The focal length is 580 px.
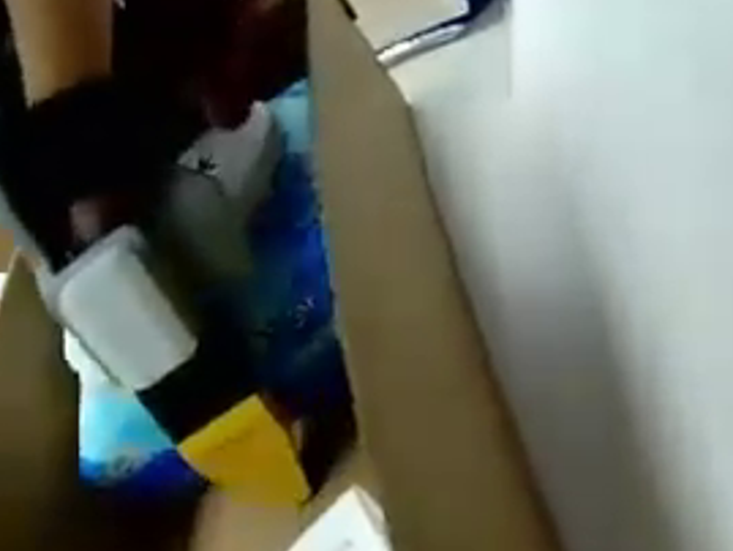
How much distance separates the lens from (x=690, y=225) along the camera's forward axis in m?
0.146

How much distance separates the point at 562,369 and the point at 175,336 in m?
0.098

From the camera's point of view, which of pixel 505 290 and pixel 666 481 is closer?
pixel 666 481

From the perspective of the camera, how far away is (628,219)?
0.159 meters

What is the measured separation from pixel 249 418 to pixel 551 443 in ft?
0.252

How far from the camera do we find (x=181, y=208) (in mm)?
128

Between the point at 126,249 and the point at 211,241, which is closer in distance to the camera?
the point at 126,249

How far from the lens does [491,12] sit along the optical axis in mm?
273

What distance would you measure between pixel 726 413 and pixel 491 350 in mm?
68

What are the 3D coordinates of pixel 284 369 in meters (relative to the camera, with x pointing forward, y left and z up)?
(0.143, 0.021, -0.022)

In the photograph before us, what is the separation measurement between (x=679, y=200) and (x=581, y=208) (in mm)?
31

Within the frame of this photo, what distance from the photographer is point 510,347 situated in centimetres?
15.8

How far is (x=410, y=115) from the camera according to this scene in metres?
0.238

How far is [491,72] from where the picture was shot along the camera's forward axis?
239 mm

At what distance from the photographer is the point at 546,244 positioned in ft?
0.559

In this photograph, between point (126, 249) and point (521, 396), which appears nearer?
point (126, 249)

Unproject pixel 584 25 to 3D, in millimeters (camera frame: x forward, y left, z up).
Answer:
(228, -84, 115)
